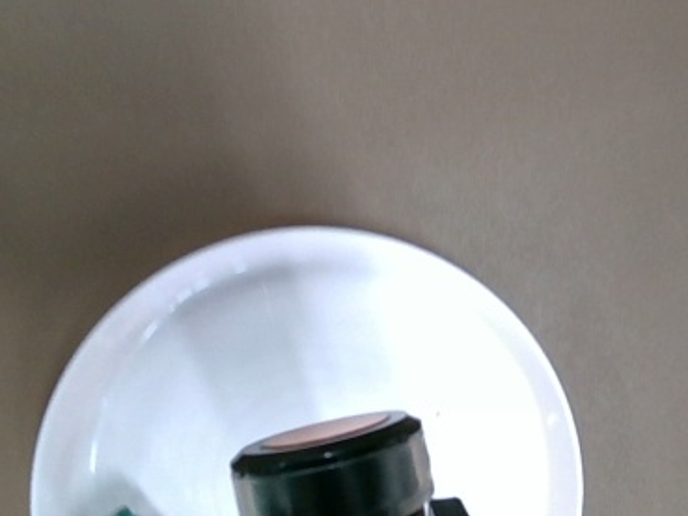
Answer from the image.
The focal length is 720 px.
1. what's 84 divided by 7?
12
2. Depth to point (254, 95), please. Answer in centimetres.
Maybe 25.4 cm.
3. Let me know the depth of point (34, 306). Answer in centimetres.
The camera is 25.6 cm from point (34, 306).
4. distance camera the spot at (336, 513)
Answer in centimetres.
Its depth is about 11.3 cm.
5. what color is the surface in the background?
brownish grey
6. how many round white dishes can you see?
just one
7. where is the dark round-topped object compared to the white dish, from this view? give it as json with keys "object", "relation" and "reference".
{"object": "dark round-topped object", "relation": "in", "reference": "white dish"}
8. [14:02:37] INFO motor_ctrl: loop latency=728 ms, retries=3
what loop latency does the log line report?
728 ms
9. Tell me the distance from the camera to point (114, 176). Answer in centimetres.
Maybe 25.5 cm.
